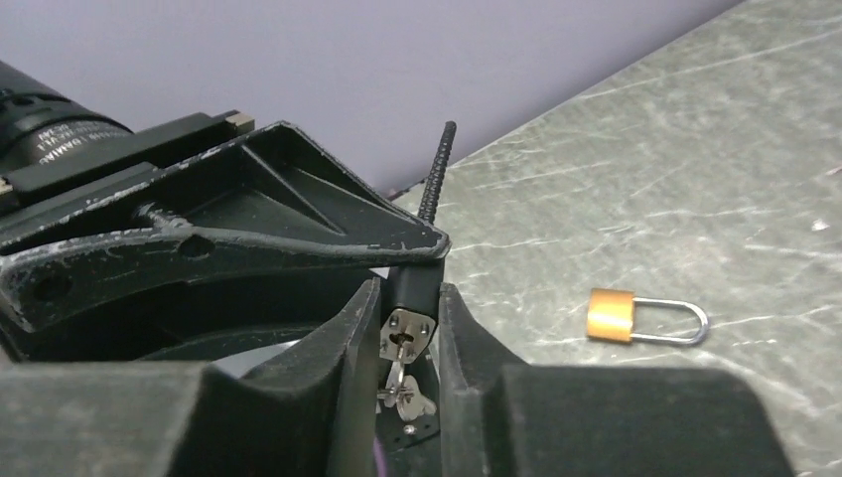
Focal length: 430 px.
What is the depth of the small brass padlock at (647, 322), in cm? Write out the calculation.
Real span ≈ 4.8 cm
Edge pixels: (645, 341), (651, 298)
Span in the image = √((651 − 645)² + (341 − 298)²) = 43 px
Depth = focal length × real span / span in the image = 430 × 4.8 / 43 = 48.0 cm
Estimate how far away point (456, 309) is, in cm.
11.2
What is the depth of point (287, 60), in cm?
51.6
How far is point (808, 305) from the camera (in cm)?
41.3
